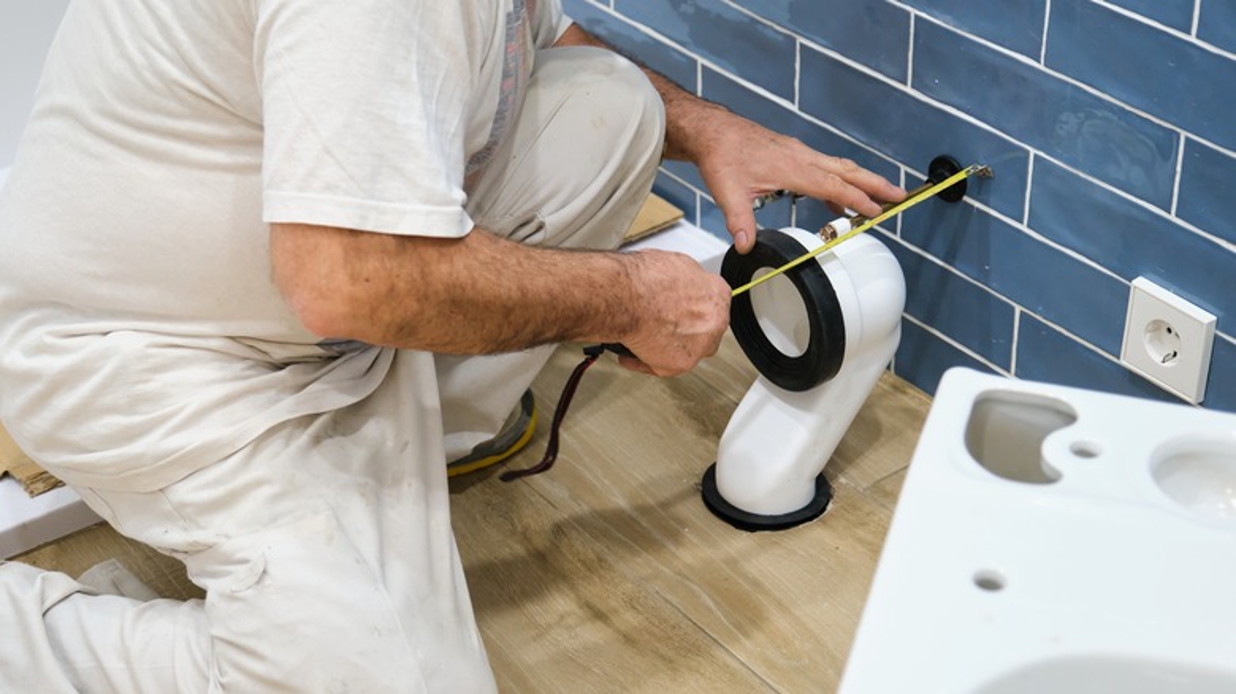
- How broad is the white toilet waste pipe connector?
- 13 cm or so.
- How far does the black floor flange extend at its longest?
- Looks like 11 cm.
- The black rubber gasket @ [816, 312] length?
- I make the black rubber gasket @ [816, 312] about 14 cm.
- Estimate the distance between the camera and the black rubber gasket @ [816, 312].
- Depth: 203 cm.
